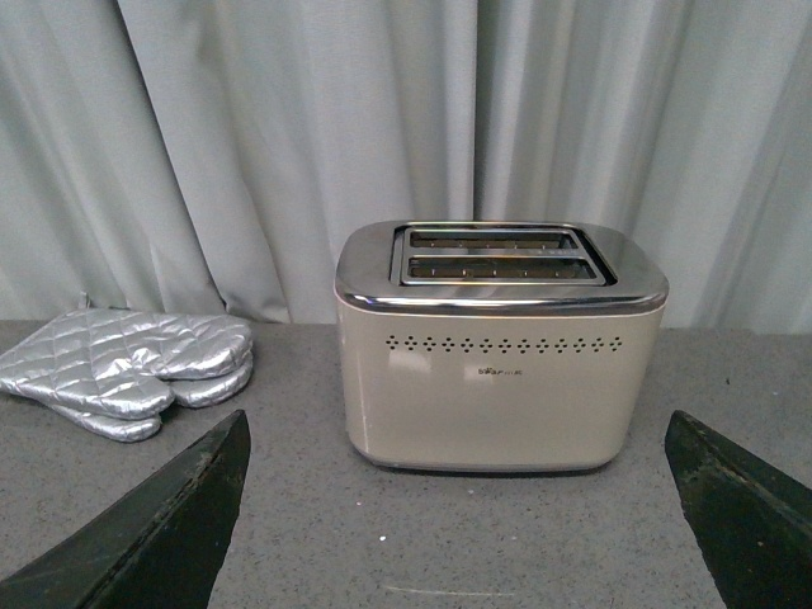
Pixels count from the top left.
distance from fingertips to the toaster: 26 centimeters
